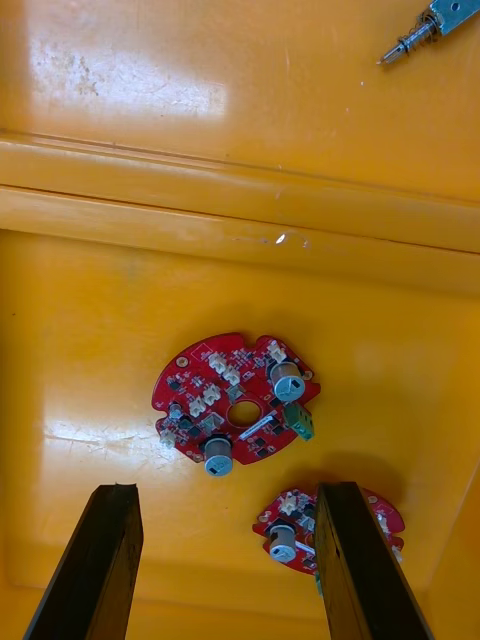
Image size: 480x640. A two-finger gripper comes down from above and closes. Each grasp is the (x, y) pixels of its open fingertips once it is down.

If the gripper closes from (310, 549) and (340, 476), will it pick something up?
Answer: No

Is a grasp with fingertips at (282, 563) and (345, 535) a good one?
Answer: No

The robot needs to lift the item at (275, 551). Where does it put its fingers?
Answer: [[251, 540], [311, 531]]

